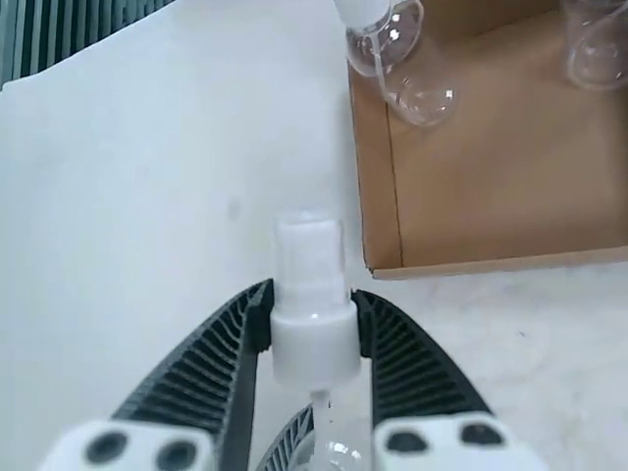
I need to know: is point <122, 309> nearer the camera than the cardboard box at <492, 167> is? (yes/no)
No
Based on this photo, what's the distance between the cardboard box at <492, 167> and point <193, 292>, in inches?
10.1 in
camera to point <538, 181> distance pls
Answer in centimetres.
24.9 cm
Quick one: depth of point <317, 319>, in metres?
0.119 m
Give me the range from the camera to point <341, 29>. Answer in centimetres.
33.6 cm
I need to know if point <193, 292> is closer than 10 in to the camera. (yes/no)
No
